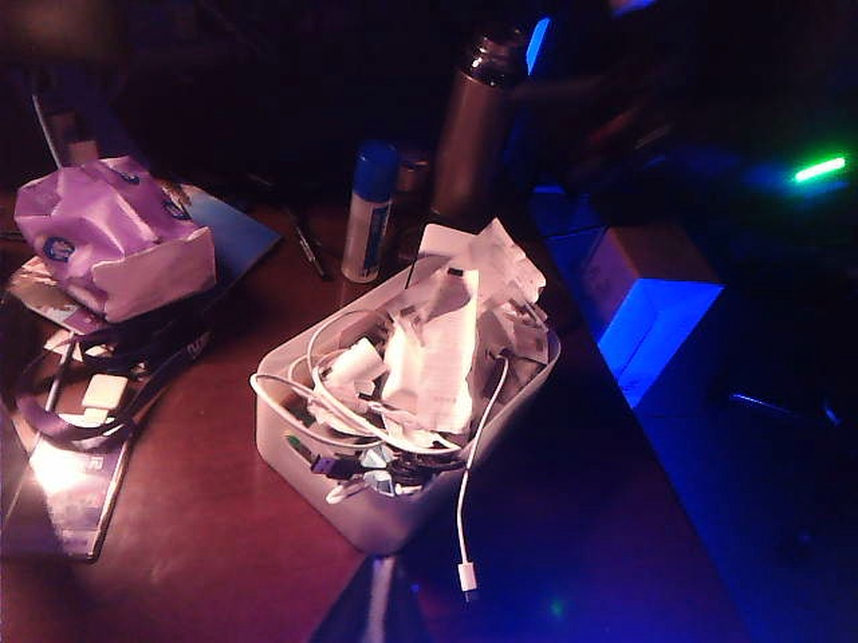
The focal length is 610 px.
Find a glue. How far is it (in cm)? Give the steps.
Pixel: (365, 210)
Edge pixels: (348, 208), (389, 216)
Span in pixels = √((389 − 348)² + (216 − 208)²) = 42 px
Actual span ≈ 3.8 cm
Distance from the camera = focal length × actual span ÷ span in pixels = 610 × 3.8 ÷ 42 = 55.2 cm
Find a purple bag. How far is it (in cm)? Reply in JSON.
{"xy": [113, 236], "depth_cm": 47.7}
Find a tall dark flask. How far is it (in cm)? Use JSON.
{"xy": [472, 127], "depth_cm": 64.1}
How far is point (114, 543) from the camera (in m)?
0.406
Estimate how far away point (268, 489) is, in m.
0.455
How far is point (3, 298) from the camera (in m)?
0.496
